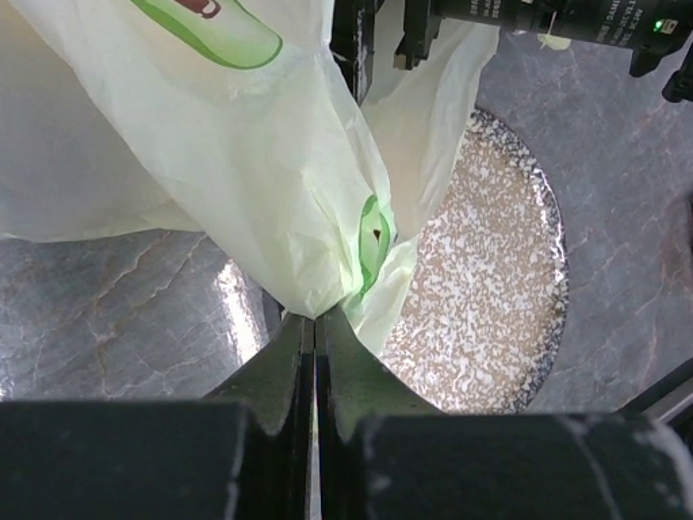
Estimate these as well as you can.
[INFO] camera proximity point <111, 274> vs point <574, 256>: Point <111, 274>
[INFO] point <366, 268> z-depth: 14.5 centimeters
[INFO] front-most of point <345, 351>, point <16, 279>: Point <345, 351>
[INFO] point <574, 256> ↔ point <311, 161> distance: 44.3 centimeters
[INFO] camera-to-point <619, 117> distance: 55.2 centimeters
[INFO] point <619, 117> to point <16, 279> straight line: 55.8 centimeters
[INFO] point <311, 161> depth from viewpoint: 13.6 centimeters
